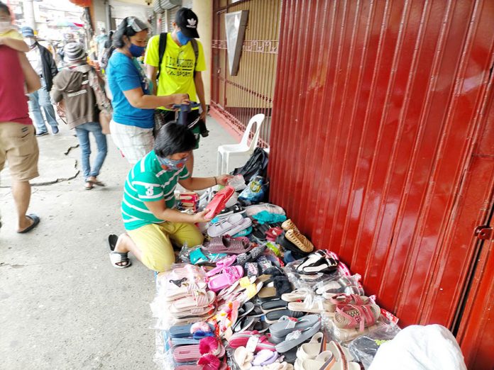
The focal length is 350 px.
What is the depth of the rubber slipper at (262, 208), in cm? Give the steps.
Edges: (245, 210), (283, 208)
Actual span across the line of sight ≈ 36.3 cm
Span in the image = √((283 − 245)² + (210 − 208)²) = 38 px
Distance from the camera = focal length × actual span / span in the image = 350 × 36.3 / 38 = 334.3 cm
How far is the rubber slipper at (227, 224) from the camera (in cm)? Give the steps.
Edges: (206, 234), (243, 215)
Actual span across the line of sight ≈ 35.6 cm
Span in the image = √((243 − 206)² + (234 − 215)²) = 42 px
Distance from the camera = focal length × actual span / span in the image = 350 × 35.6 / 42 = 296.7 cm
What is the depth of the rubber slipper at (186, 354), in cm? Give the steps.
Edges: (172, 355), (200, 352)
Actual span across the line of sight ≈ 15.6 cm
Span in the image = √((200 − 172)² + (355 − 352)²) = 28 px
Distance from the camera = focal length × actual span / span in the image = 350 × 15.6 / 28 = 195.0 cm
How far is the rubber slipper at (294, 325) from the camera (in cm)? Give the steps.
Edges: (269, 331), (318, 316)
Actual span across the line of sight ≈ 30.4 cm
Span in the image = √((318 − 269)² + (331 − 316)²) = 51 px
Distance from the camera = focal length × actual span / span in the image = 350 × 30.4 / 51 = 208.6 cm
